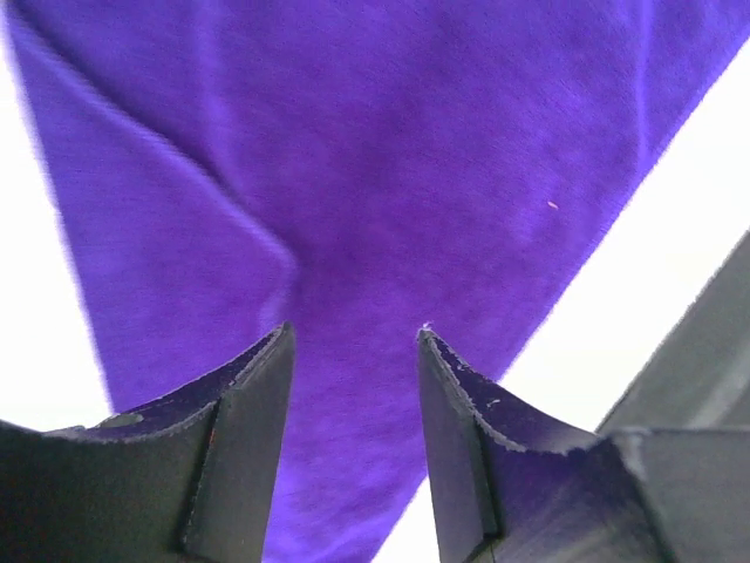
the cloth near <388, 176> sideways distance from gripper (centimeters) = 1.2 to the right
fingers to the cloth near <388, 176> forward along the gripper's axis (centimeters) = 9.8
